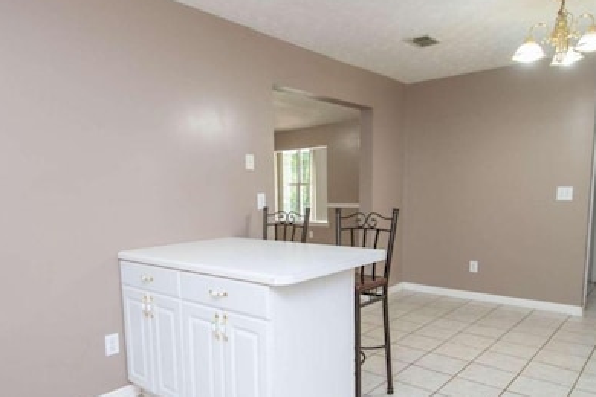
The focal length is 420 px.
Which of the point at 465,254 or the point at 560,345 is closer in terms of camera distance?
the point at 560,345

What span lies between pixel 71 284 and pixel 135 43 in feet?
4.66

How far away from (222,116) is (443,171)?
284 cm

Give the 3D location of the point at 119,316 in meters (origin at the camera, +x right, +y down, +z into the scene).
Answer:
(-1.06, 0.70, 2.35)

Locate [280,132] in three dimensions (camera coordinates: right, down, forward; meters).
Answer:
(-0.36, -1.22, 7.93)

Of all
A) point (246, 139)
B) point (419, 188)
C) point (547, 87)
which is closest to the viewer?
point (246, 139)

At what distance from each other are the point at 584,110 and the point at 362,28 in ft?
7.56

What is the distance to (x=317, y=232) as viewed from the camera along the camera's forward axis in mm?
7485

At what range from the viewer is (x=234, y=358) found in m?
1.75

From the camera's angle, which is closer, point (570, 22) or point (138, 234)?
point (138, 234)

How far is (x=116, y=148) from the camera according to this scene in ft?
7.69

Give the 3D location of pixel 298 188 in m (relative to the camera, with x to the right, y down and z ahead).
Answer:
(-0.01, -0.16, 7.77)

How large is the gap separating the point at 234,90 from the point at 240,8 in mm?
518

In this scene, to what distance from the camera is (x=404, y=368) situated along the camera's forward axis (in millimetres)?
2814

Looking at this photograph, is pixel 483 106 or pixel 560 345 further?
pixel 483 106

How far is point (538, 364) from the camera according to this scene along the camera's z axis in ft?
9.50

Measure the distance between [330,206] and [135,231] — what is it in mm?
4903

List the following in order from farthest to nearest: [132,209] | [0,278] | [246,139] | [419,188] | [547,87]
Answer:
[419,188] > [547,87] > [246,139] > [132,209] > [0,278]

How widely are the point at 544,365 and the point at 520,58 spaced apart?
2.06 m

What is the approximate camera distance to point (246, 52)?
3.10m

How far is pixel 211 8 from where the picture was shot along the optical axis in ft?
9.12

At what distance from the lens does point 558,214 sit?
4.12 m

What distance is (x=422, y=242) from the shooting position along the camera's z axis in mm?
4899
